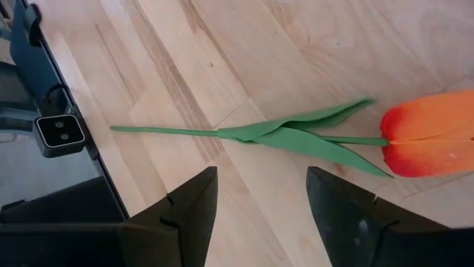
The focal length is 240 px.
How far are the tips of the gripper jaws from the orange bloom?
a. 43 millimetres
b. 78 millimetres
b

